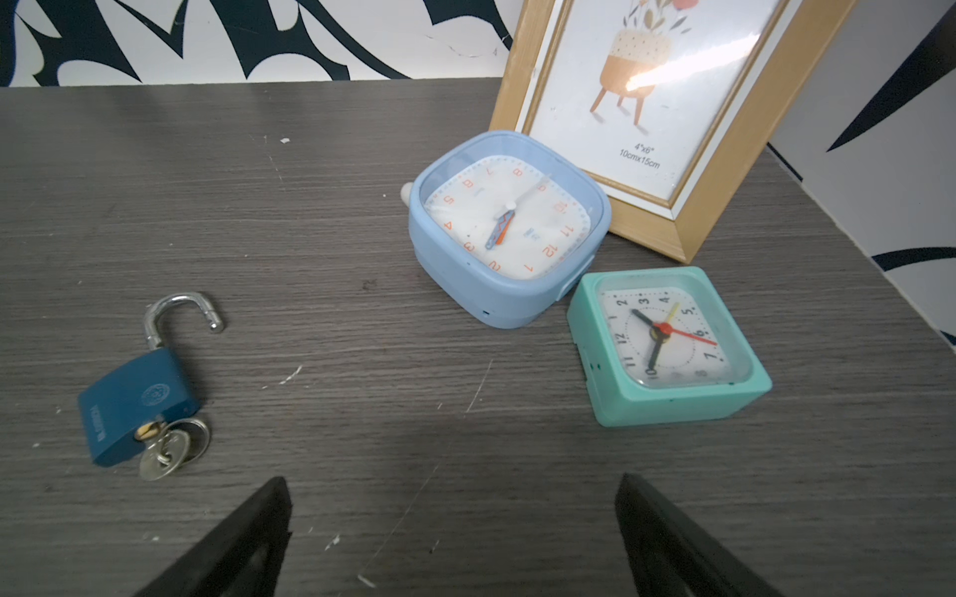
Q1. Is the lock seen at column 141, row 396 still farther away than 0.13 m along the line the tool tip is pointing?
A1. No

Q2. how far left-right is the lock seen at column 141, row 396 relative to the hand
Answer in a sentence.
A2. Measured left/right from the fingertips, the lock seen at column 141, row 396 sits 136 mm to the left.

